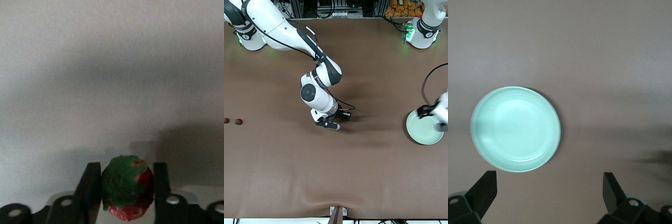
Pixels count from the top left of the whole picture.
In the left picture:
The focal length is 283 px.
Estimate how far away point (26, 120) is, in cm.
20.2
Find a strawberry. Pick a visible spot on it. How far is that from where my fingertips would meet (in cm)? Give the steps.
Where the fingertips would meet: at (126, 177), depth ≈ 16.4 cm
Strawberry: at (126, 187), depth ≈ 14.2 cm
Ahead = object depth − fingertip depth = 14.2 − 16.4 = -2.2 cm
Right of the fingertips ≈ 0.1 cm
Down from the fingertips ≈ -0.3 cm
Distance = √(ahead² + right² + down²) = √((-2.2)² + 0.1² + (-0.3)²) = 2.2 cm
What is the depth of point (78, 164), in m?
0.194
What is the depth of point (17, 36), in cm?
18.9
